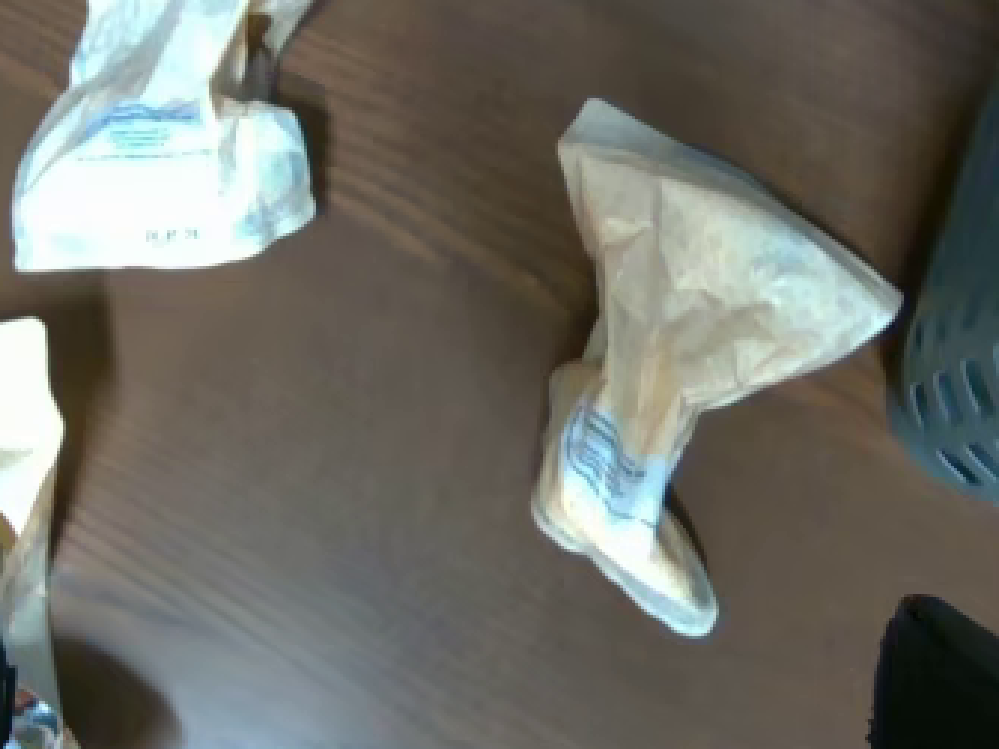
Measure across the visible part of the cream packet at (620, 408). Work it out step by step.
True span ≈ 16.8 cm
Endpoints: (549, 531), (752, 184)
Span in the image = √((752 - 549)² + (531 - 184)²) = 402 px
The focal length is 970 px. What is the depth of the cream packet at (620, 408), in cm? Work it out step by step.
Depth = focal length · true span / span in the image = 970 · 16.8 / 402 = 40.5 cm
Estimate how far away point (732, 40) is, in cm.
45.3
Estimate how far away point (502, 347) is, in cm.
41.9
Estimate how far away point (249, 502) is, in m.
0.405
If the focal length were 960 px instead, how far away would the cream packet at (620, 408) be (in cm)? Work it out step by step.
Depth = focal length · true span / span in the image = 960 · 16.8 / 402 = 40.1 cm
